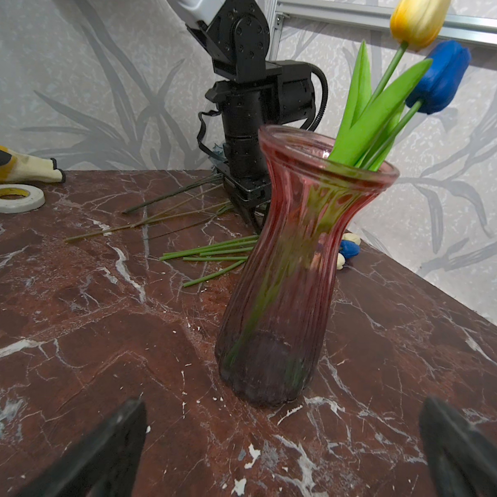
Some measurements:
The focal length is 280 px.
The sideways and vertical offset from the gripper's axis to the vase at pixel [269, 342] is 0.2 in to the left and 3.1 in down.
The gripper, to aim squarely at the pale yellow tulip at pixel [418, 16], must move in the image up.
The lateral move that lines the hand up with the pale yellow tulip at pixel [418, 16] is 3.7 in to the right.
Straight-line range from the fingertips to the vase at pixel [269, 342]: 5.4 in.
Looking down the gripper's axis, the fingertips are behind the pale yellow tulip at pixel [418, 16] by 6.5 in.
